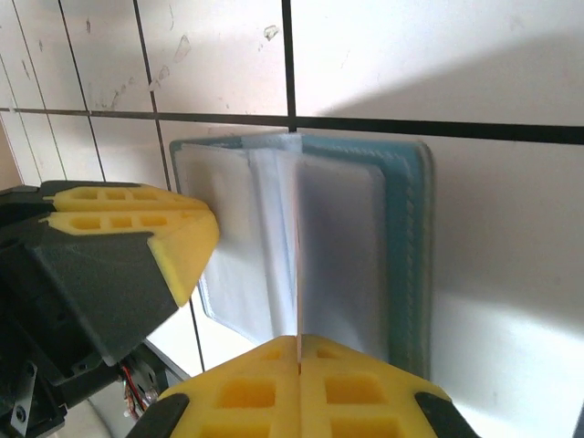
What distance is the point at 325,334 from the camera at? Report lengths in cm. 14.1 cm
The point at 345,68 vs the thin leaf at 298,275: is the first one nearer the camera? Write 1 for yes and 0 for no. 1
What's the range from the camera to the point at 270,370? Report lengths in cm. 7.2 cm
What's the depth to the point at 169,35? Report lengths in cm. 16.5 cm
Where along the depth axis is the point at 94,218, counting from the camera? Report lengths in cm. 13.5 cm
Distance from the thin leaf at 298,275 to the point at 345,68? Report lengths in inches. 3.0 in
